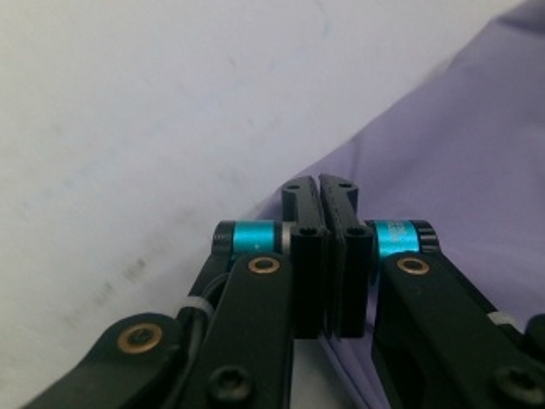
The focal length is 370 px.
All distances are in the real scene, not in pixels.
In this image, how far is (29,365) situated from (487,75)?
222 millimetres

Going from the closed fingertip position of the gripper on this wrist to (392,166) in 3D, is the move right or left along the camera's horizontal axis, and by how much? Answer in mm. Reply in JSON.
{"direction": "right", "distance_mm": 35}

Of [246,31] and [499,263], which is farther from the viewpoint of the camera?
[246,31]

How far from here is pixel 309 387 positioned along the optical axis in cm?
10.2

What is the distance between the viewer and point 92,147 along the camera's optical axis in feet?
0.430

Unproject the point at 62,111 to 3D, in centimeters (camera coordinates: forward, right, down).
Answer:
(13.7, -7.7, -3.4)

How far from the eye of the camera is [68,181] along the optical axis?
123 millimetres

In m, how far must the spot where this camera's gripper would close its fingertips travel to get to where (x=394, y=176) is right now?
0.049

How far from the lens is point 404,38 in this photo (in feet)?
0.654

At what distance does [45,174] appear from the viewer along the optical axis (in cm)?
12.3

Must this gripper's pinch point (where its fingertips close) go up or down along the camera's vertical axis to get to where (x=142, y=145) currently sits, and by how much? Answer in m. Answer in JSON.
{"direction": "up", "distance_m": 0.029}

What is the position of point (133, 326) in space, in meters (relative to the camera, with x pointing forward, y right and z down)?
(0.062, -0.023, 0.020)

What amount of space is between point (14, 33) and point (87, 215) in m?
0.095

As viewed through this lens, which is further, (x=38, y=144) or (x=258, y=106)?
(x=258, y=106)

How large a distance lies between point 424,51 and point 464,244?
120 millimetres

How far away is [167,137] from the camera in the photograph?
0.139 meters

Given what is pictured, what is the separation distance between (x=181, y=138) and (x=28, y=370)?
8.5 centimetres

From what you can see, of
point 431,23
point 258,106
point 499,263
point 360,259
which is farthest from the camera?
point 431,23

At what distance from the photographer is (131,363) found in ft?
0.177

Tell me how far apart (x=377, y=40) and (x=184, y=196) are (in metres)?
0.138

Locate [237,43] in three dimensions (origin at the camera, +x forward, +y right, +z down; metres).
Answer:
(0.173, -0.016, -0.075)

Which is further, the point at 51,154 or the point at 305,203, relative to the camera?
the point at 51,154

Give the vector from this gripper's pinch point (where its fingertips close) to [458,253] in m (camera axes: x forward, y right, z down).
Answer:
(0.010, 0.050, 0.009)

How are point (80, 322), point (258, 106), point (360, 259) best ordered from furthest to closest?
point (258, 106) → point (80, 322) → point (360, 259)

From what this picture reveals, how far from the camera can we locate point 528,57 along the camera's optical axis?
19.9 centimetres

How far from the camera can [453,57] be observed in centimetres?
19.8
